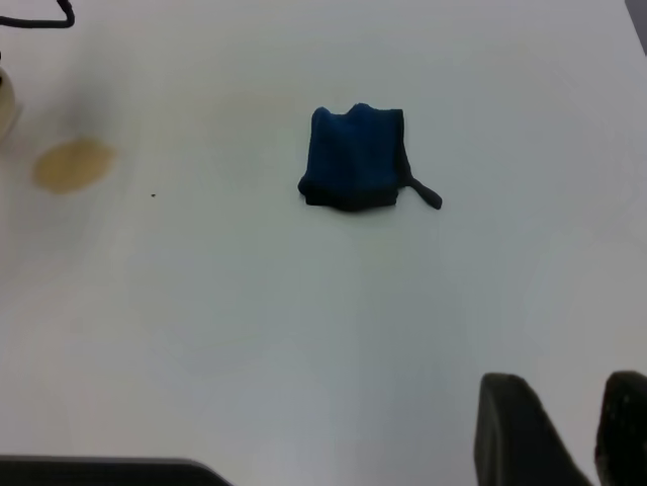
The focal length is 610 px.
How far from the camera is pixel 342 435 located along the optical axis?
466mm

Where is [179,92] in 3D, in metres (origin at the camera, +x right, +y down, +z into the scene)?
(-0.149, -0.167, 0.665)

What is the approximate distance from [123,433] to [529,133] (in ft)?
1.539

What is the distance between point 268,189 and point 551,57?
1.161ft

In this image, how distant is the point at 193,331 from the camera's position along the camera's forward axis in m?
0.514

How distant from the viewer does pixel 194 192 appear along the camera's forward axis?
59.2cm

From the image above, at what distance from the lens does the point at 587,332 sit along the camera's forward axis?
0.507 metres

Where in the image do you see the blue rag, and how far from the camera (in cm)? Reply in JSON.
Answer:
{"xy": [355, 160], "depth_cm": 59.1}

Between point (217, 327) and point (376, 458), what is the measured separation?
166 mm

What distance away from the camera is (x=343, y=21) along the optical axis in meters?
0.723

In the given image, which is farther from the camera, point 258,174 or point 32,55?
point 32,55

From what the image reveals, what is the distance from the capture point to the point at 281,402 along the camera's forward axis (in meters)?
0.480

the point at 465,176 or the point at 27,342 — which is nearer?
the point at 27,342

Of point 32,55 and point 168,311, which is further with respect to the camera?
point 32,55

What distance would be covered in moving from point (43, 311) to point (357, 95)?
0.374m

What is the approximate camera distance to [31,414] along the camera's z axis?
479 millimetres

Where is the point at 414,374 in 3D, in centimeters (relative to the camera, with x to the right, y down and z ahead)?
(7.7, 10.0, 49.0)

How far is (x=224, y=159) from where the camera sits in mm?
614
